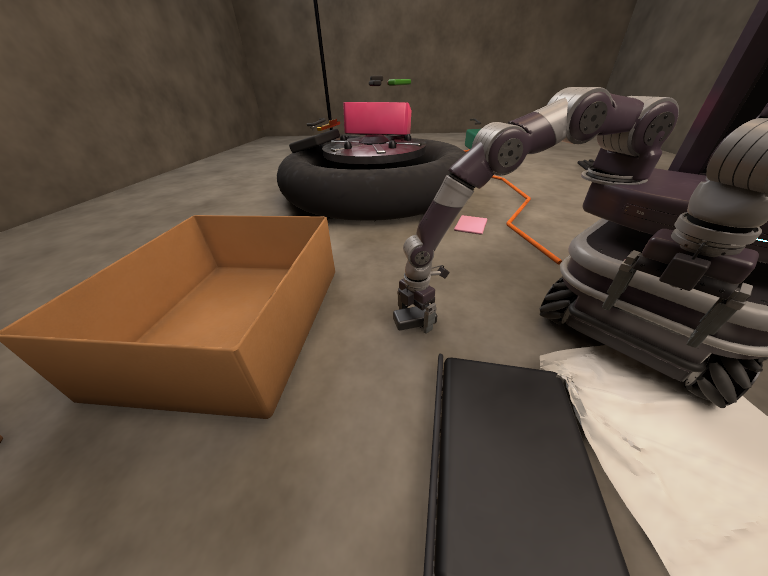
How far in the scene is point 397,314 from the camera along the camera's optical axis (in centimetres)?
80.3

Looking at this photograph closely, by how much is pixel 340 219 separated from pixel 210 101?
105.07 inches

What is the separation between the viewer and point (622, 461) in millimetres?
507

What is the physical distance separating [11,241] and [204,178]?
114.0 cm

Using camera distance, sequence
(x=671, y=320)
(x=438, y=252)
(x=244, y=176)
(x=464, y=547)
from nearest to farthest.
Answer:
1. (x=464, y=547)
2. (x=671, y=320)
3. (x=438, y=252)
4. (x=244, y=176)

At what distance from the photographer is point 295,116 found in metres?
3.81

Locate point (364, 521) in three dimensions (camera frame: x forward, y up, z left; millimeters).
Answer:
(454, -378, 32)

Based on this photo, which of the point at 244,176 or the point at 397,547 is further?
the point at 244,176

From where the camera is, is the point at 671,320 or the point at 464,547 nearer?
the point at 464,547

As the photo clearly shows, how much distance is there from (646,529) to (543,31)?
4.36m

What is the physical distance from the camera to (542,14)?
3002mm

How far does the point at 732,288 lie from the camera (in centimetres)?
33.0

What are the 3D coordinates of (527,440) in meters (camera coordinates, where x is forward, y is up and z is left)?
(0.514, -0.279, -0.263)

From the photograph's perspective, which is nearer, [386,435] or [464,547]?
[464,547]

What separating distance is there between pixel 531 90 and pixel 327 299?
13.061ft

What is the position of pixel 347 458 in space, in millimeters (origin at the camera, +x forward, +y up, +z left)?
(531, -323, 69)

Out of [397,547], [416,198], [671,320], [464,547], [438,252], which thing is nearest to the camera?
[464,547]

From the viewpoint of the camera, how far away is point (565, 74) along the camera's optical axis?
327.2 centimetres

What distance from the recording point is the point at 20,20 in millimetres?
1516

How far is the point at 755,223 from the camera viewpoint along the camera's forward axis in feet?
0.98

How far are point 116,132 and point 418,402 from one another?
9.200 ft

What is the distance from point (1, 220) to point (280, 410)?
207.4 centimetres

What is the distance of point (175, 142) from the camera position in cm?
251.6
